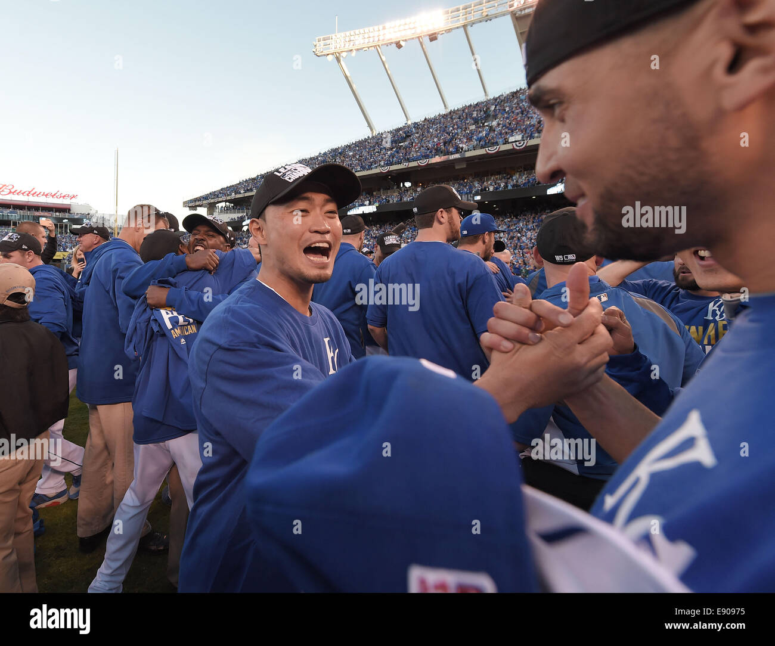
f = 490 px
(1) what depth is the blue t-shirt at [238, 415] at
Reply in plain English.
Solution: 0.814 meters from the camera.
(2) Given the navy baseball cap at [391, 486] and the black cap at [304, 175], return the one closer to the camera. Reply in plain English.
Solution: The navy baseball cap is in front.
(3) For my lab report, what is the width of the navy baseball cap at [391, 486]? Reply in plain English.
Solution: Somewhere near 0.178 meters.
